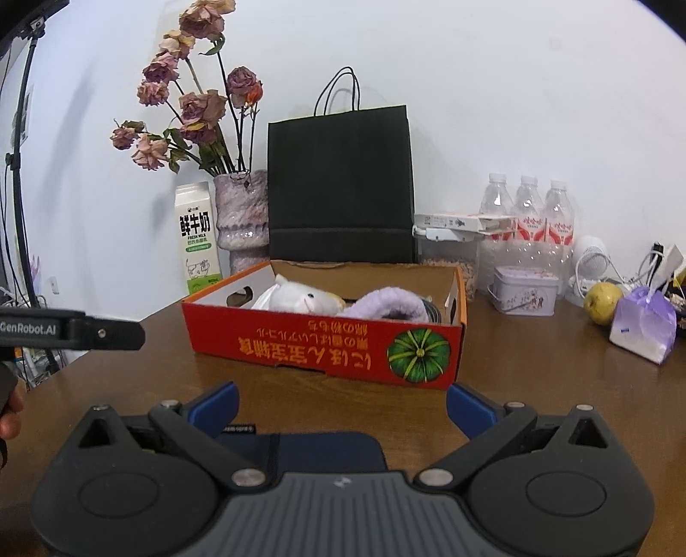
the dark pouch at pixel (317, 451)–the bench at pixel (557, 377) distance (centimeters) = 27.1
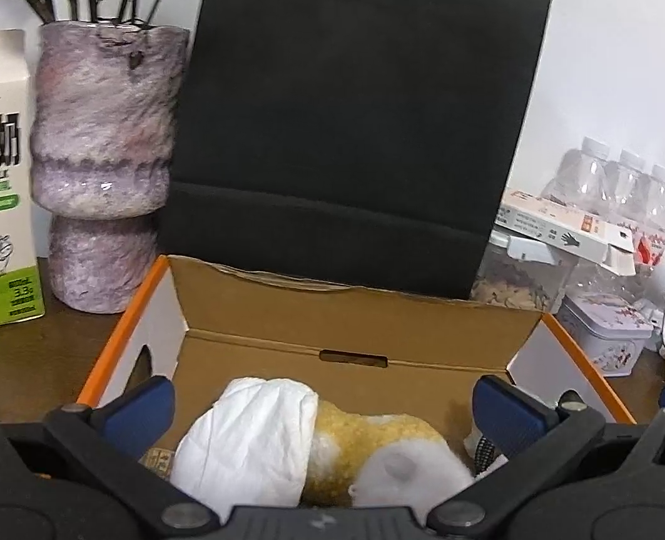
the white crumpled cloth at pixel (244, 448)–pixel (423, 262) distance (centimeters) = 21.4
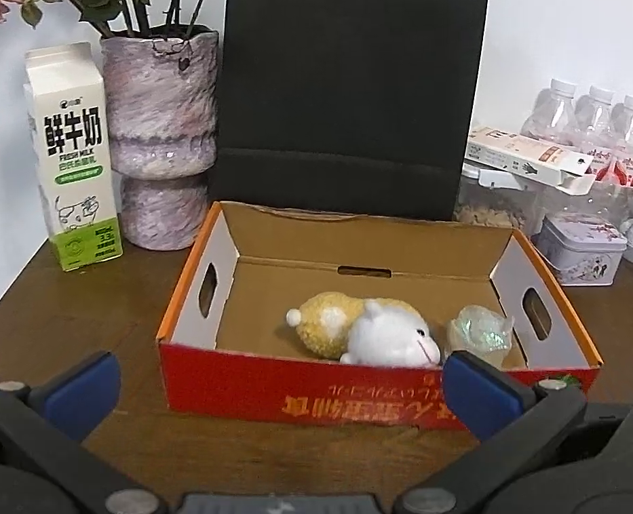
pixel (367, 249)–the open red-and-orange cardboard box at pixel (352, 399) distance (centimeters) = 22.5
